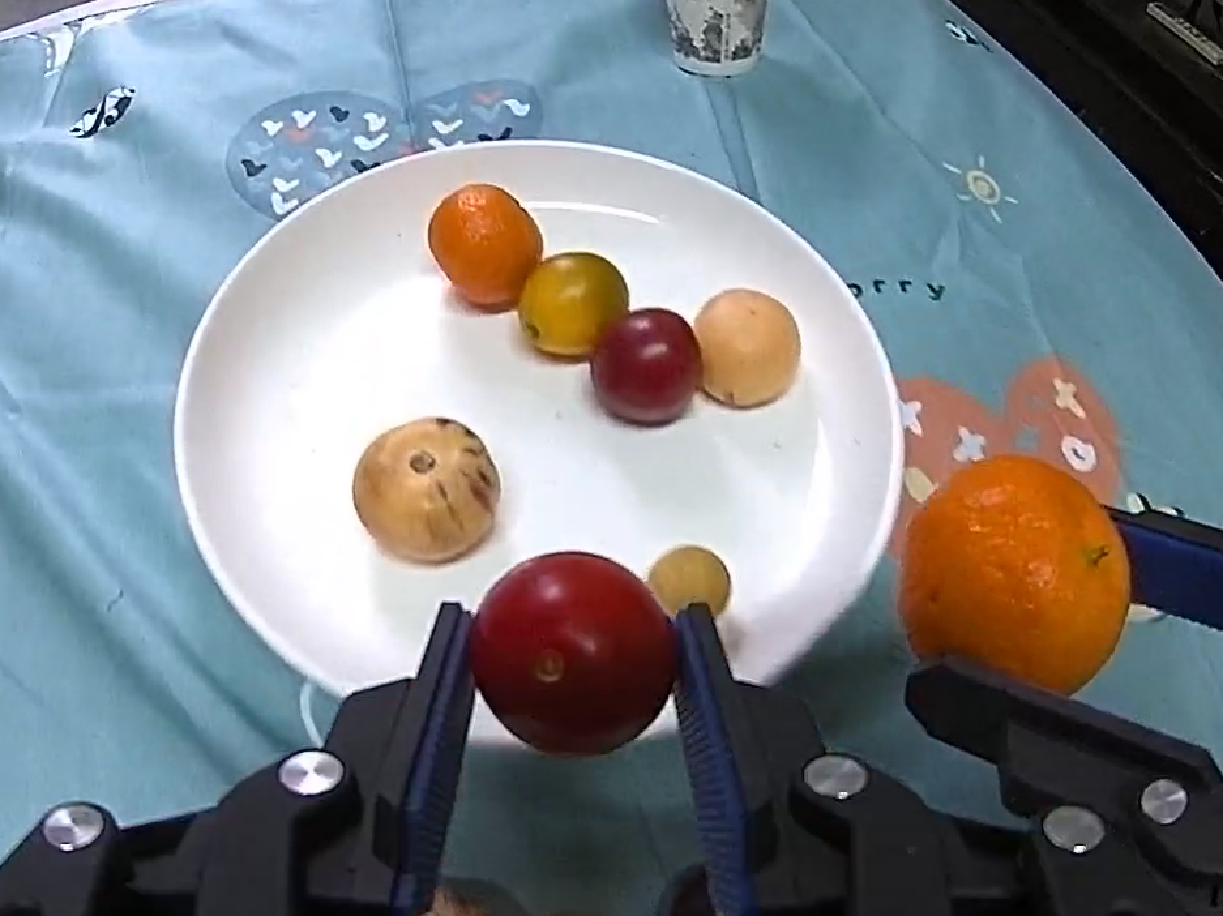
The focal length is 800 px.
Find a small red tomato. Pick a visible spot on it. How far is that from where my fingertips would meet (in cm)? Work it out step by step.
Where the fingertips would meet: pixel (569, 628), depth ≈ 13.1 cm
Small red tomato: pixel (568, 637), depth ≈ 10.4 cm
Forward = object depth − fingertip depth = 10.4 − 13.1 = -2.7 cm
Right of the fingertips ≈ 0.0 cm
Down from the fingertips ≈ -0.6 cm
Straight-line distance = √(forward² + right² + down²) = √((-2.7)² + 0.0² + (-0.6)²) = 2.8 cm
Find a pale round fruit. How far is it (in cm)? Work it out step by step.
Pixel: (749, 337)
Opposite edges: (739, 289), (758, 405)
Size in the image = √((758 − 739)² + (405 − 289)²) = 118 px
Real size ≈ 4.3 cm
Depth = focal length × real size / size in the image = 800 × 4.3 / 118 = 29.2 cm
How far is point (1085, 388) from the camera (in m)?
0.321
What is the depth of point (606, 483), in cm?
27.9
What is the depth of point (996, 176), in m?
0.394
